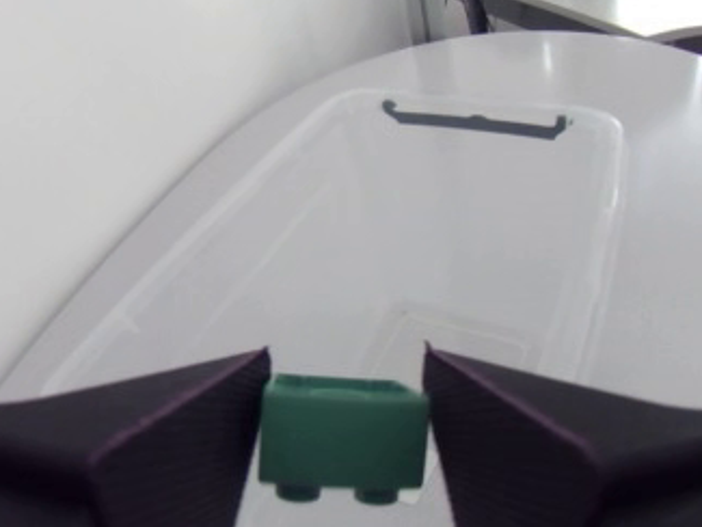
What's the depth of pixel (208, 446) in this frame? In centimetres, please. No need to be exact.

7 centimetres

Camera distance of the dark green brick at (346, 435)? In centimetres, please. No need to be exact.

9 centimetres

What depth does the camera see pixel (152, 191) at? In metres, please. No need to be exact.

0.61 metres

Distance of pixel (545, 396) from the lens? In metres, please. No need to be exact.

0.06 metres

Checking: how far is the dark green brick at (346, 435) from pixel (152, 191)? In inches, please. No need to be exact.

24 inches

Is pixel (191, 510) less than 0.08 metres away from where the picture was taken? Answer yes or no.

Yes

